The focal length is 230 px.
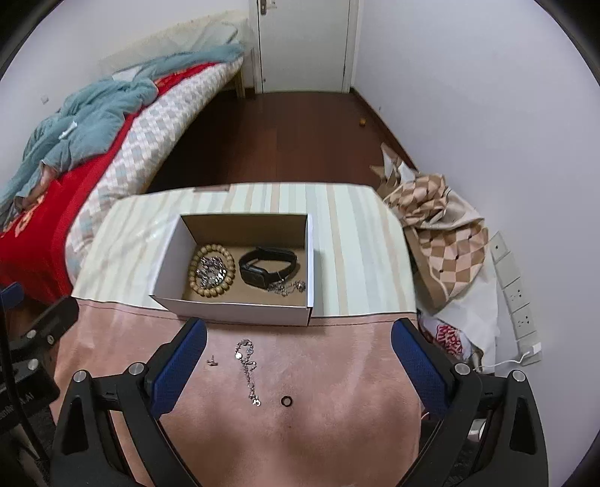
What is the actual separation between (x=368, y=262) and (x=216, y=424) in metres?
0.290

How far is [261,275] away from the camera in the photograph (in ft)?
0.886

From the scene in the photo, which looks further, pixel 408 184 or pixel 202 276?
pixel 408 184

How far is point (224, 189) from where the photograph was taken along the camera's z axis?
0.393 metres

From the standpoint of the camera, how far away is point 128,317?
0.853 feet

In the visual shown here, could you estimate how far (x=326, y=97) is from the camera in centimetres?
172.5

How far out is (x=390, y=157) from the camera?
0.796 m

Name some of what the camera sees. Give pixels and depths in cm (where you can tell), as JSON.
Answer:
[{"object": "dark ring", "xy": [286, 400]}, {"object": "earring", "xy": [212, 362], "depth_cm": 23.9}, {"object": "pink mat", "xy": [300, 441], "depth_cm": 19.3}, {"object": "box", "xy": [240, 311], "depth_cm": 22.6}, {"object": "silver bracelet", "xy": [248, 370]}]

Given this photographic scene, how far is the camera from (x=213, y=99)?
174.6cm

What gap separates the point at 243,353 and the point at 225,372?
0.107ft

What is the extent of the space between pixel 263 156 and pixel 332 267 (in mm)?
1055

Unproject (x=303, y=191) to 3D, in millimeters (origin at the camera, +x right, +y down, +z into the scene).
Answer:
(9, -109, 390)

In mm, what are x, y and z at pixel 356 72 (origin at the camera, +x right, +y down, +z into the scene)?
(533, -1670, 1573)

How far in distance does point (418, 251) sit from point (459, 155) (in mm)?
488

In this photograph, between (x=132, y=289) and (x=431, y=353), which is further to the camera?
(x=132, y=289)

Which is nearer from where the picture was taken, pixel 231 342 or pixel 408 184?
pixel 231 342

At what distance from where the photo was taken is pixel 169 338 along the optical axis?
252 millimetres

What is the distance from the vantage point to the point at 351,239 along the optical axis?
33.5cm
